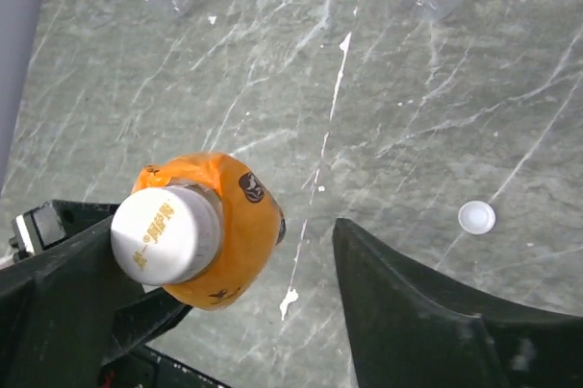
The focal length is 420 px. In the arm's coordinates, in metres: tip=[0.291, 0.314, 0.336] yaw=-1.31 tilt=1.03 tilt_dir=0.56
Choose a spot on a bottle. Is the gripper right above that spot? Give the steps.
Bottle: pixel (197, 223)
Spot straight below the gripper: (229, 225)
Gap right in the image ≈ 0.001 m
Gap up in the image ≈ 0.002 m
Image right, in the arm's axes = (cos(yaw), sin(yaw)) = (cos(-1.31), sin(-1.31)) = (0.258, -0.966)
Image up, in the arm's axes = (-sin(yaw), cos(yaw)) = (0.966, 0.258)
Move = gap right × image right + gap up × image up = 0.001 × (0.258, -0.966) + 0.002 × (0.966, 0.258) = (0.002, 0.000) m
Goal = tip + move = (0.291, 0.314) + (0.002, 0.000) = (0.293, 0.314) m
Distance to move = √(0.002² + 0.000²) = 0.002 m
Lined up (within 0.02 m)? 0.002 < 0.02, so yes
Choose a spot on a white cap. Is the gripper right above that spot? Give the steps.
White cap: pixel (165, 225)
Spot straight below the gripper: (229, 225)
Gap right in the image ≈ -0.007 m
Gap up in the image ≈ 0.001 m
Image right, in the arm's axes = (cos(yaw), sin(yaw)) = (cos(-1.31), sin(-1.31)) = (0.258, -0.966)
Image up, in the arm's axes = (-sin(yaw), cos(yaw)) = (0.966, 0.258)
Move = gap right × image right + gap up × image up = -0.007 × (0.258, -0.966) + 0.001 × (0.966, 0.258) = (-0.001, 0.007) m
Goal = tip + move = (0.291, 0.314) + (-0.001, 0.007) = (0.290, 0.321) m
Distance to move = √((-0.001)² + 0.007²) = 0.007 m
Lined up (within 0.02 m)? 0.007 < 0.02, so yes
